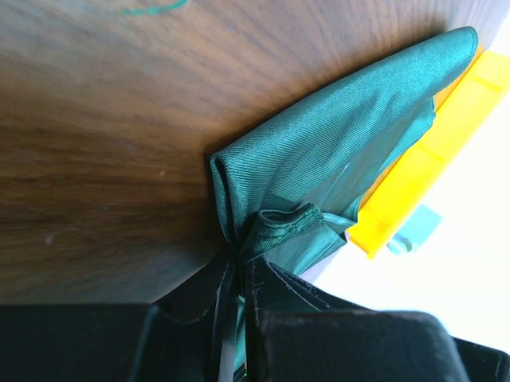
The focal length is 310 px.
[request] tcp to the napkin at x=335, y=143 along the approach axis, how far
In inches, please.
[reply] Around 0.9in to go.
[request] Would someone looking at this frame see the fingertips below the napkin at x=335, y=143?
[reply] Yes.
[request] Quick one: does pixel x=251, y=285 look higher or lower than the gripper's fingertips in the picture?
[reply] In the picture, pixel x=251, y=285 appears lower than the gripper's fingertips.
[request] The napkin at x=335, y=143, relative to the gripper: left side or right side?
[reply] Right!
